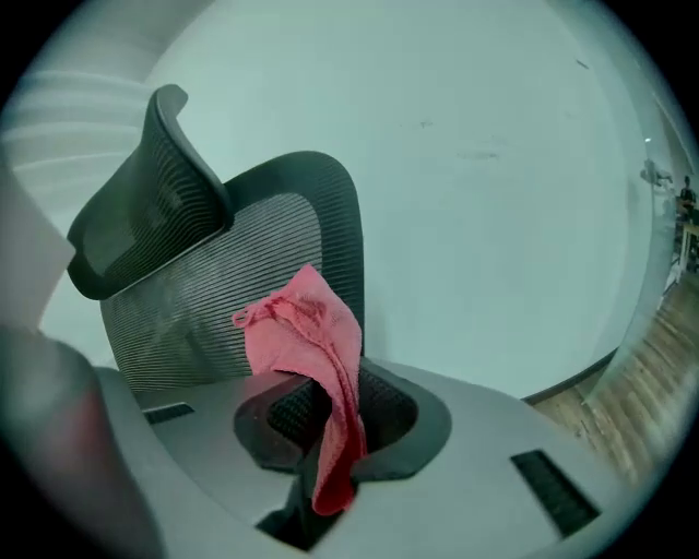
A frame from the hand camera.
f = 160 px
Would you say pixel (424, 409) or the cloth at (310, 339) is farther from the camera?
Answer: the cloth at (310, 339)
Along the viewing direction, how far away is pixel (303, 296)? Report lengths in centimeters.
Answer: ~10.2 cm
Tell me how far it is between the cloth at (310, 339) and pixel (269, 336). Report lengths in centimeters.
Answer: ~3.2 cm
